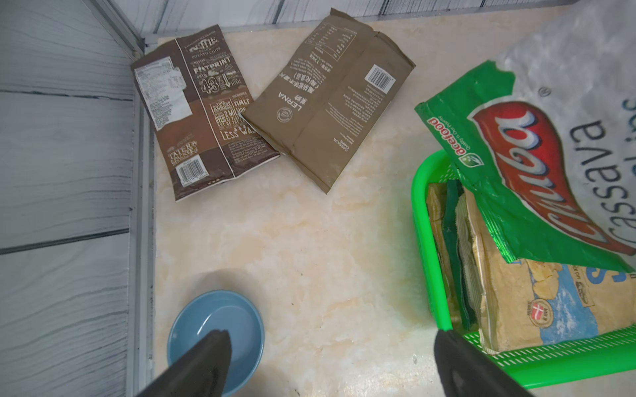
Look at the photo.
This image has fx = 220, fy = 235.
Alignment to the green basket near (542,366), two components please: lateral and vertical. No need to be exact. Answer in a sentence.
Move 0.24 metres to the right and 0.17 metres down to align with the green basket.

From this vantage point, how far off is the green basket? No need to be exact. Tell me briefly.
Looks like 0.24 metres.

